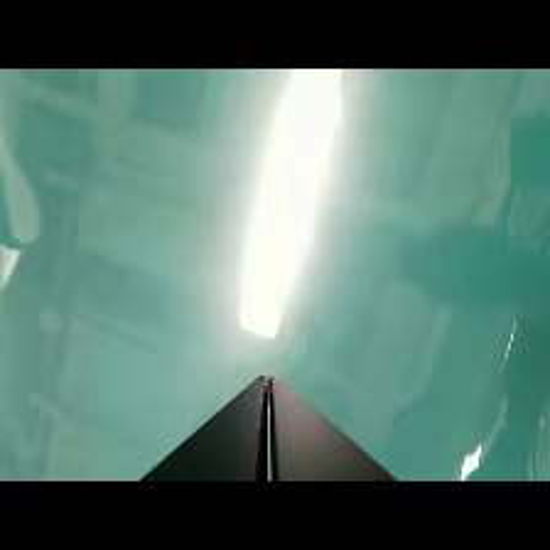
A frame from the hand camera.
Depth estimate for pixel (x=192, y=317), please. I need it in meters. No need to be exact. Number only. 0.29
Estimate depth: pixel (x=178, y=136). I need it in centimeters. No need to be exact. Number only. 27
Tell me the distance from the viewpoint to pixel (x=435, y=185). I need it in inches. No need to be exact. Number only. 9
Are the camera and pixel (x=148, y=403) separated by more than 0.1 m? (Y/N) Y.
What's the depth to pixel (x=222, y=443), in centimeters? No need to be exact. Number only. 12
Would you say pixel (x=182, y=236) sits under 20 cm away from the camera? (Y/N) N.
